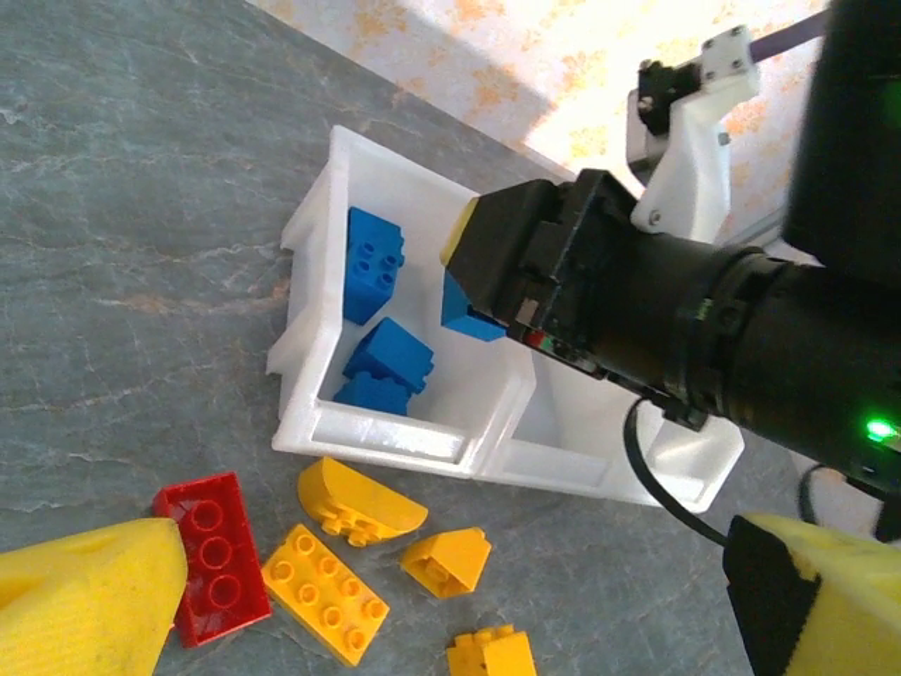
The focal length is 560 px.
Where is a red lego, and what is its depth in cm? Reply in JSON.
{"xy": [223, 599], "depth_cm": 22.7}
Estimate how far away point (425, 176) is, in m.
0.353
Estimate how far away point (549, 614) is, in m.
0.346
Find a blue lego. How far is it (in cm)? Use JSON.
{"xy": [392, 352], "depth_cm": 32.5}
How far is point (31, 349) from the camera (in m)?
0.245
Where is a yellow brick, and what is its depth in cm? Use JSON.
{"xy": [304, 576], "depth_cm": 26.1}
